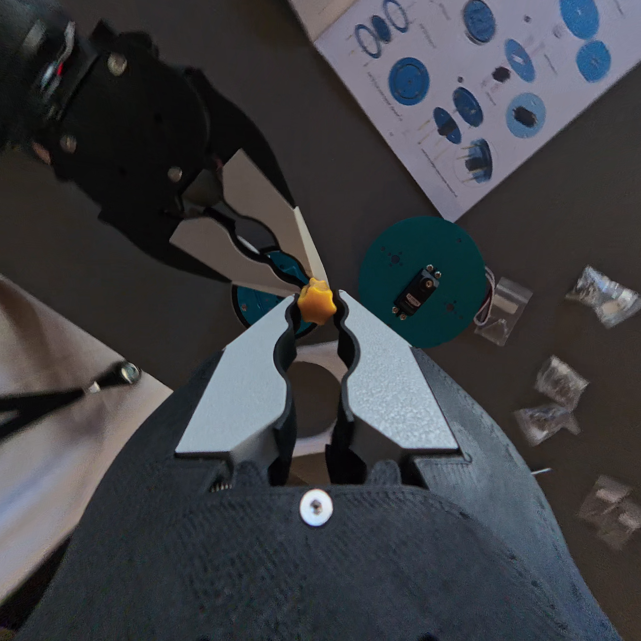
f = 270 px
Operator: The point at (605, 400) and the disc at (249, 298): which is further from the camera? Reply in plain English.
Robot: Ranking the point at (605, 400) and the disc at (249, 298) by depth, the farther comes out as the point at (605, 400).
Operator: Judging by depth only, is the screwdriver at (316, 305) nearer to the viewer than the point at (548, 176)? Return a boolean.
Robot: true
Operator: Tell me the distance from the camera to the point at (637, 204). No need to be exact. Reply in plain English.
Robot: Along the camera's viewing axis, the point at (637, 204) is 28 centimetres out.
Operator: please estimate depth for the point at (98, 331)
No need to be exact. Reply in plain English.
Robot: Relative to the camera, the point at (98, 331) sits at a depth of 27 centimetres.
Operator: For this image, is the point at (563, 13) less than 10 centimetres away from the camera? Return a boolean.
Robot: false
